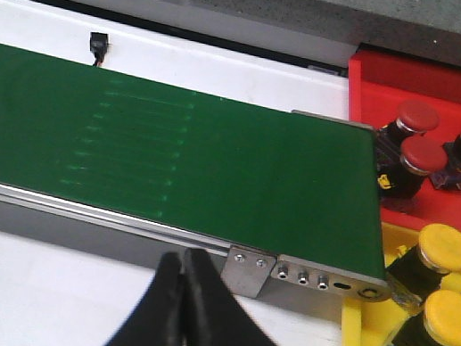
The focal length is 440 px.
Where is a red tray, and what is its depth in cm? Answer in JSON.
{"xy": [383, 79], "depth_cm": 53.9}
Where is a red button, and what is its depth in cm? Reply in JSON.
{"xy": [417, 115], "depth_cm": 40.1}
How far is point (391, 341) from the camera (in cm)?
32.3
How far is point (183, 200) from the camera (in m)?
0.327
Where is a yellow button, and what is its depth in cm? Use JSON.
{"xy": [445, 246], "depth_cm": 31.5}
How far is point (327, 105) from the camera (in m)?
0.515
